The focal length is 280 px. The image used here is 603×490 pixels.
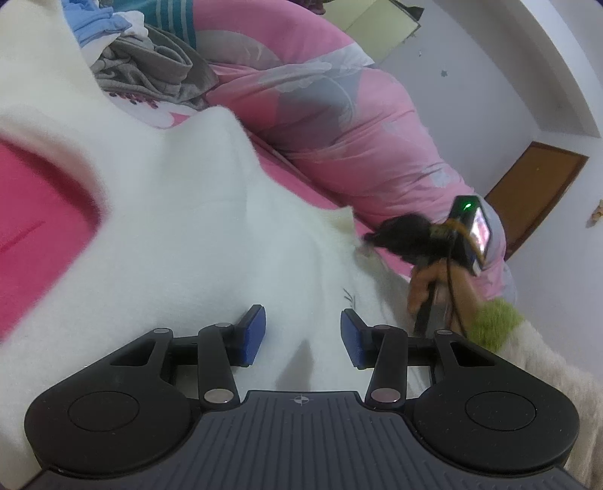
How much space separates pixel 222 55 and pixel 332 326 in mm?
446

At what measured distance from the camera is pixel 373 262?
0.358m

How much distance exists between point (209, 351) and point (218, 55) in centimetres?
47.5

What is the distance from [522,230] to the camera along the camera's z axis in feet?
5.395

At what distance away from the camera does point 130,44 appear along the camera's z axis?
225mm

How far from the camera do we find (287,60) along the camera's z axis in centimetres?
39.3

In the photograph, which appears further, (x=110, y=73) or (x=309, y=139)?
(x=309, y=139)

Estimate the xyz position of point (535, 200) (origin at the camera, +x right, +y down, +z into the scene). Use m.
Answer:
(1.844, -0.374, 1.657)

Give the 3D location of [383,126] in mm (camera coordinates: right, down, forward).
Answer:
(139, -208, 443)

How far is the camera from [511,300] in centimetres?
80.9

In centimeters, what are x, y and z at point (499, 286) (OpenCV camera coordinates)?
(65.6, 12.9, 77.1)

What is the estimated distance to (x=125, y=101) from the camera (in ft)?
0.836

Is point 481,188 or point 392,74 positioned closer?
point 392,74

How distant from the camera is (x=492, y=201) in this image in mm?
2175

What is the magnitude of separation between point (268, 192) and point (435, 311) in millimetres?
209

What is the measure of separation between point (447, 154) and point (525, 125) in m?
1.023

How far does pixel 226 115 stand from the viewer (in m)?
0.231

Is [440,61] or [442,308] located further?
[440,61]

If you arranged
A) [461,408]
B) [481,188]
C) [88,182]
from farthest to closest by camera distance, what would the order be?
[481,188]
[88,182]
[461,408]

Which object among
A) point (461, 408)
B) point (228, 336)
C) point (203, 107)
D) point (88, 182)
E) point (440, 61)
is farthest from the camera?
point (440, 61)

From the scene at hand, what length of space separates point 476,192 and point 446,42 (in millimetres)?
1446

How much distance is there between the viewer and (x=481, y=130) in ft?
6.773

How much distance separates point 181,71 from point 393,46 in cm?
189.0
